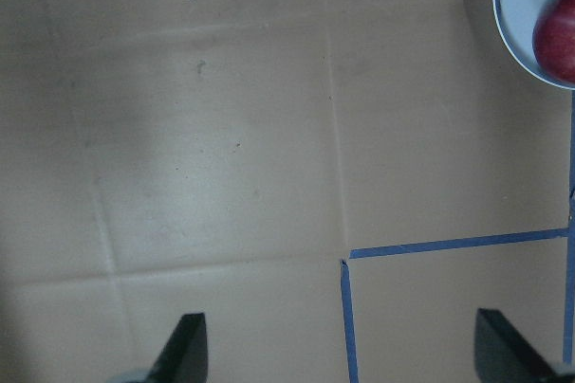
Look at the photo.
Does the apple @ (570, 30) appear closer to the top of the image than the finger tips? Yes
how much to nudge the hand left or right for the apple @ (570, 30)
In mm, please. Right 193 mm
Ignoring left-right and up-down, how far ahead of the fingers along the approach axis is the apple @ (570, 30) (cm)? 20 cm
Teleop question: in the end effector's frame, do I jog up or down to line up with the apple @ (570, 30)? Up
